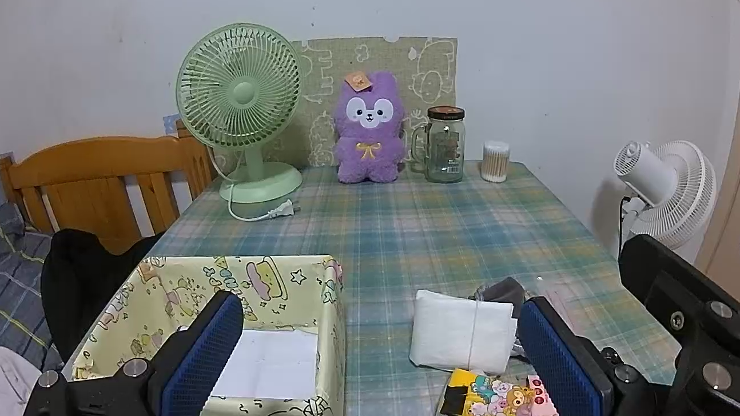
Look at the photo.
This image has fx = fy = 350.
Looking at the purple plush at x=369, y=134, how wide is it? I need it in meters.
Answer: 0.132 m
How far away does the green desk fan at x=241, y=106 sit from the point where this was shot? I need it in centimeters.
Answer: 51.2 cm
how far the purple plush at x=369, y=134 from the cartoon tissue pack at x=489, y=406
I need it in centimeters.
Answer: 52.3 cm
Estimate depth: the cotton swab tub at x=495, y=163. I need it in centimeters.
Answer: 66.9 cm
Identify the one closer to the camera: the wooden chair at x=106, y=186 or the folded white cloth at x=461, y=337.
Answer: the folded white cloth
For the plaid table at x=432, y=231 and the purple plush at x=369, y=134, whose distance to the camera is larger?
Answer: the purple plush
